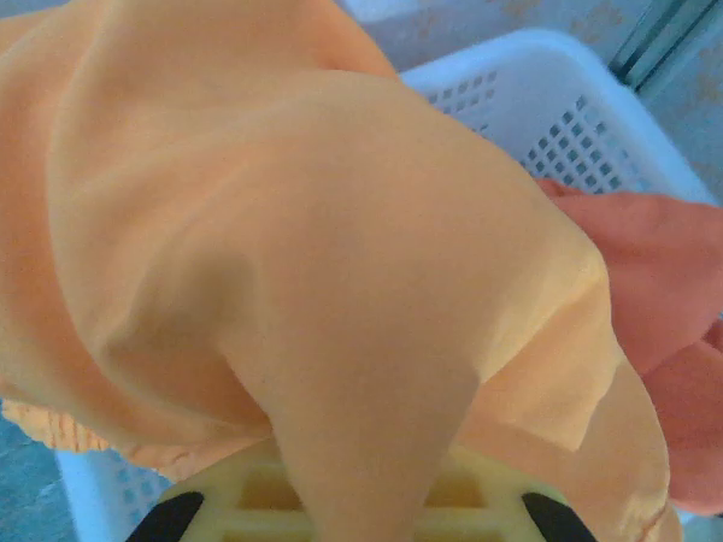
* **closer: point (629,53) or the basket wall at (550,99):** the basket wall at (550,99)
* **distance from camera to point (629,333):** 0.251 m
* **distance to point (704,113) minus distance to point (143,198):** 0.296 m
